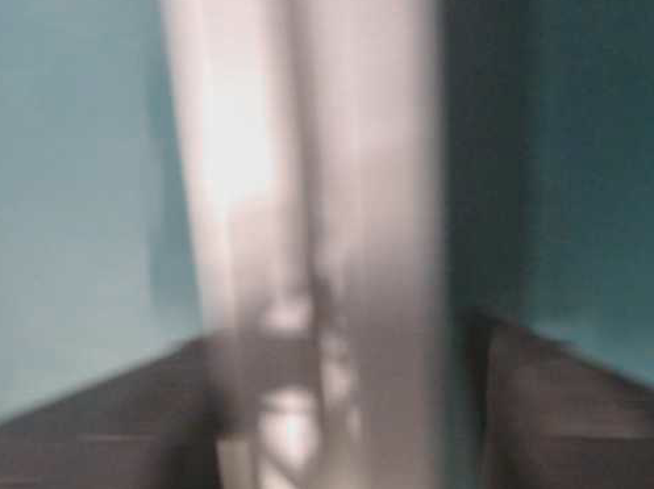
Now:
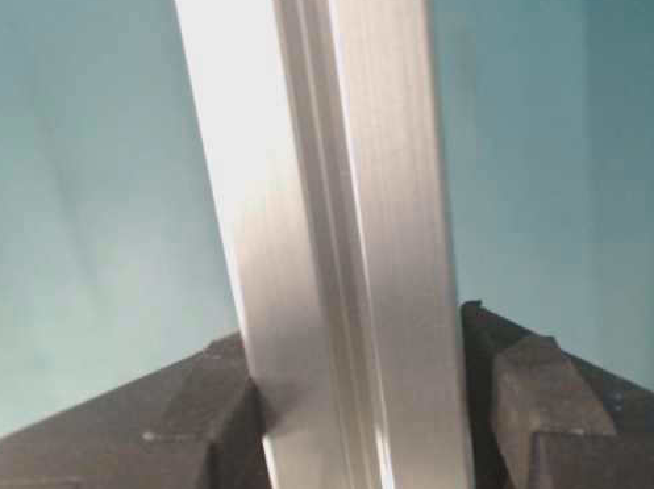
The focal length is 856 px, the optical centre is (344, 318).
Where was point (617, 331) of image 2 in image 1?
out of view
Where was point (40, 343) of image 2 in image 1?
out of view
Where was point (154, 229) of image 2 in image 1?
out of view
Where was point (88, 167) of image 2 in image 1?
out of view
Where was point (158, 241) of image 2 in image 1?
out of view
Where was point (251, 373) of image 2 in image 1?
moved
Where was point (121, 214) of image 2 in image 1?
out of view
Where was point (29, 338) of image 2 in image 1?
out of view
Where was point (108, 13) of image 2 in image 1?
out of view
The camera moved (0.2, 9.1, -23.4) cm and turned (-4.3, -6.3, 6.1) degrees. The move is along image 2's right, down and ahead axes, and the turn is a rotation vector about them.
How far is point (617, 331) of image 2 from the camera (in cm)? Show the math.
In image 1: out of view, so can't triangulate
Depth by eye ≈ 44.3 cm
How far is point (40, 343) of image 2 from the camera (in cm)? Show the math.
In image 1: out of view, so can't triangulate
Depth by eye ≈ 47.0 cm
